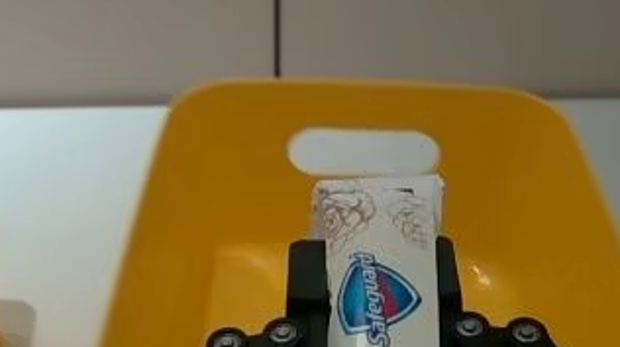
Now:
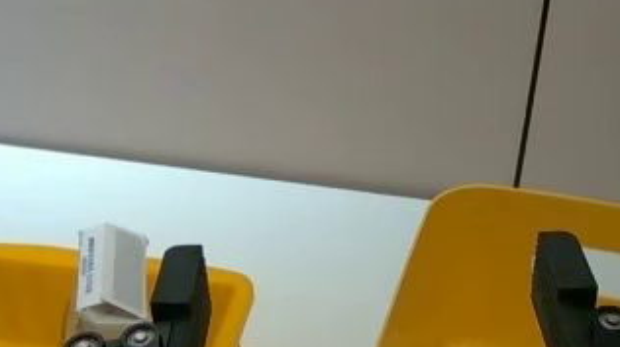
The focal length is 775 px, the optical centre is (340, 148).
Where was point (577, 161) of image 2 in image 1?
[332, 42]
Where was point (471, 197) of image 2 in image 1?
[215, 95]
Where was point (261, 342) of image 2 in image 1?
[17, 284]
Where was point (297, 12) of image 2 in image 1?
out of view
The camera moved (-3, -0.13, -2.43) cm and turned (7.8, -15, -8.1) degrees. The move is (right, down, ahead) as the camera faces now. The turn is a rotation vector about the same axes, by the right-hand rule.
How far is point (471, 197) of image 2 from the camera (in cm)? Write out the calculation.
Match in image 1: (215, 95)
Lens distortion: small
With the camera's turn undone = (215, 95) rotated by (-7.8, 15, 8.1) degrees = (420, 198)
Shift in x = 420 - 471 = -51 px
Pixels from centre = 420 - 340 = 80 px
Depth = (focal length * move right - pixels from centre * move ahead) / shift = (775 * (-3) - 80 * (-2.43)) / (-51) = (-2325 - (-194.4)) / (-51) = -2130.6 / (-51) = 41.8 cm
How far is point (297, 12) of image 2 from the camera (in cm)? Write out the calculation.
Match in image 1: out of view, so can't triangulate
Estimated depth: about 54.2 cm
